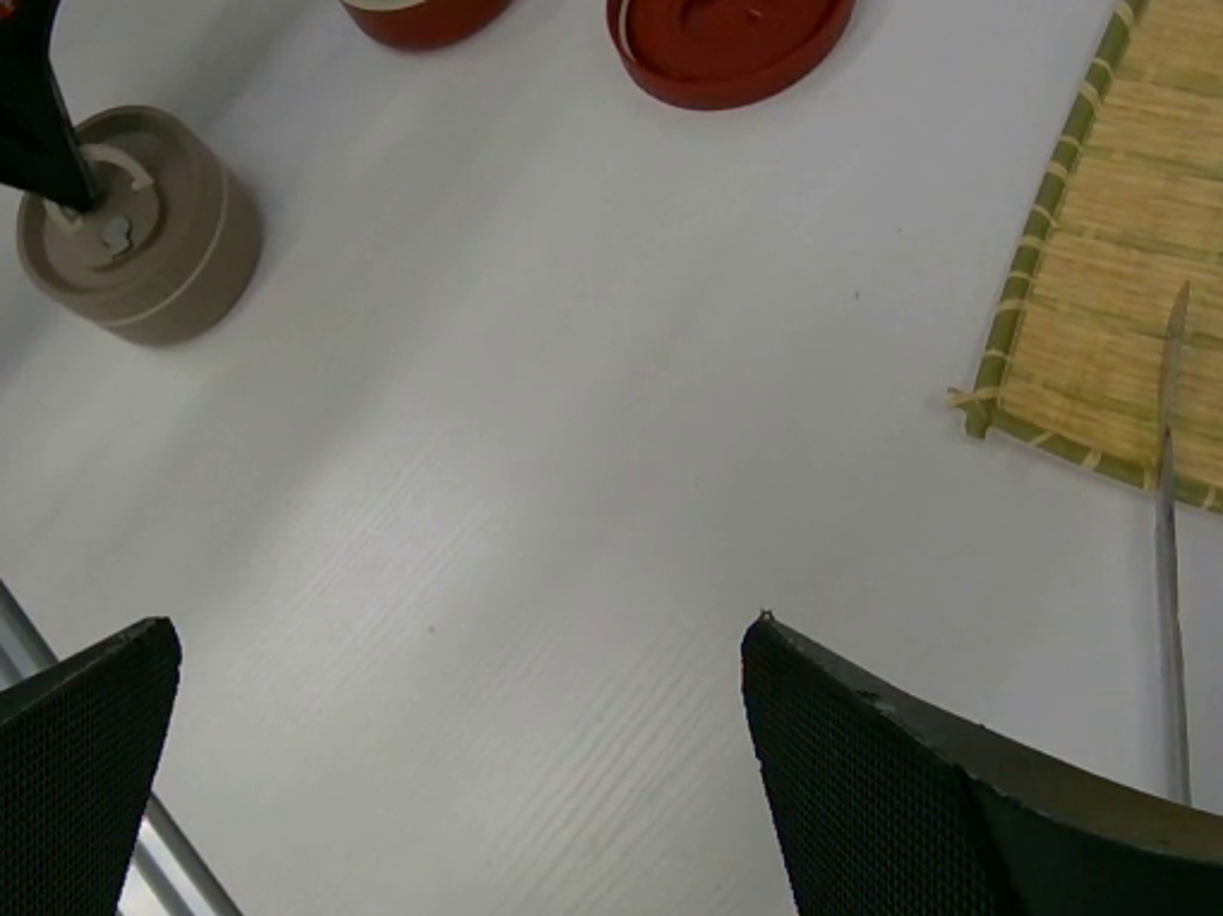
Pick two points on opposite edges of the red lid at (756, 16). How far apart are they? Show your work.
Real size: about 11.5 cm
Edges: (610, 16), (850, 16)
Size in the image = 850 - 610 = 240 px
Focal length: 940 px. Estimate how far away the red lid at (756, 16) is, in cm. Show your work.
Distance from the camera = focal length * real size / size in the image = 940 * 11.5 / 240 = 45.0 cm
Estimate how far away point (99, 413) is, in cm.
54.1
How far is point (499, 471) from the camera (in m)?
0.439
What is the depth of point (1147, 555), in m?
0.337
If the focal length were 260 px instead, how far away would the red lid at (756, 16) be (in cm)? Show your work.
Distance from the camera = focal length * real size / size in the image = 260 * 11.5 / 240 = 12.5 cm
